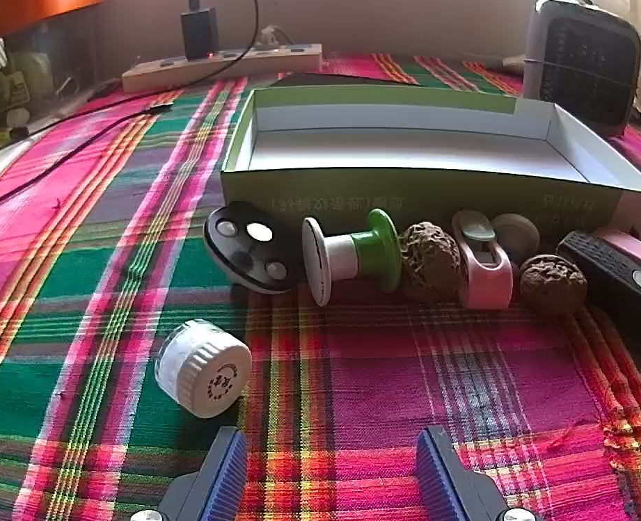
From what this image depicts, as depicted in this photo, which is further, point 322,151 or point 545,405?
point 322,151

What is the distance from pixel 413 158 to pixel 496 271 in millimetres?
141

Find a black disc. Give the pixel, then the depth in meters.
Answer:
(246, 248), 0.170 meters

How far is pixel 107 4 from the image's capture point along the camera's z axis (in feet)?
1.782

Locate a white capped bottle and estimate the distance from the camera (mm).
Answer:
(205,367), 117 mm

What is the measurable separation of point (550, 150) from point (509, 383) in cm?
24.7

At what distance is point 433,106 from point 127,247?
0.782 ft

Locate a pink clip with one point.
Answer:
(482, 267)

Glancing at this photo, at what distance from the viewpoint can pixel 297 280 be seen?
17.7 cm

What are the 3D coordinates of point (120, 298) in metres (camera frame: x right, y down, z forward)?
(-0.090, 0.015, 0.179)

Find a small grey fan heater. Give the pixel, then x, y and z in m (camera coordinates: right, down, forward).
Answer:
(584, 58), at (0.245, -0.204, 0.322)

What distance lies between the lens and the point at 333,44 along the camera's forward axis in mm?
616

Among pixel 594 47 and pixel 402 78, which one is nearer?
pixel 594 47

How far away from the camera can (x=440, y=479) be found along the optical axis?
0.273 ft

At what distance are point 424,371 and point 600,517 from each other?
8.0 cm

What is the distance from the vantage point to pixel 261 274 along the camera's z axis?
0.165 meters

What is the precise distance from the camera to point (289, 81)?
41.5 cm

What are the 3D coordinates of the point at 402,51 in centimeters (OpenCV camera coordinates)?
(12.6, -33.8, 62.1)

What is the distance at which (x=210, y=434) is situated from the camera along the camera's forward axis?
12.6 cm

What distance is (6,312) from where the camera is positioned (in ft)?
0.572

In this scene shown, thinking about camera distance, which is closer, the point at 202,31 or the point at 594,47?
the point at 594,47

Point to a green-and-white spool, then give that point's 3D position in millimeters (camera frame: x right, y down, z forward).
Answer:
[350, 256], at (11, -2, 160)
